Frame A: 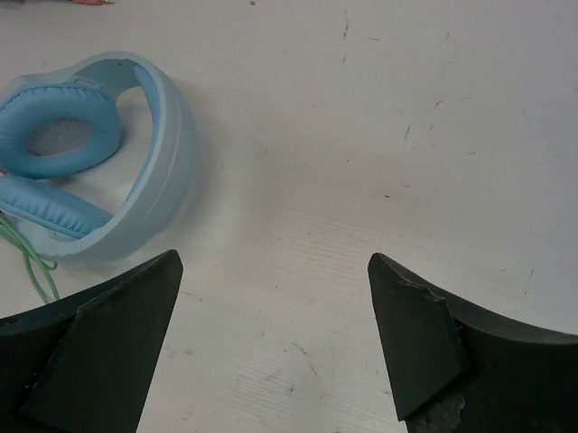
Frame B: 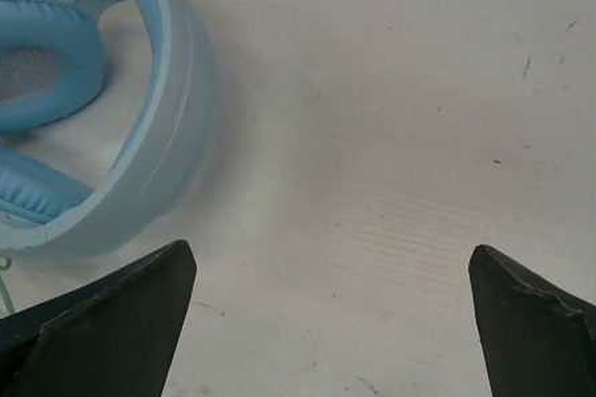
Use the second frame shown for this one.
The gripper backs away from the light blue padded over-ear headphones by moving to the right.
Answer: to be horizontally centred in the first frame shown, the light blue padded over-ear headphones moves right.
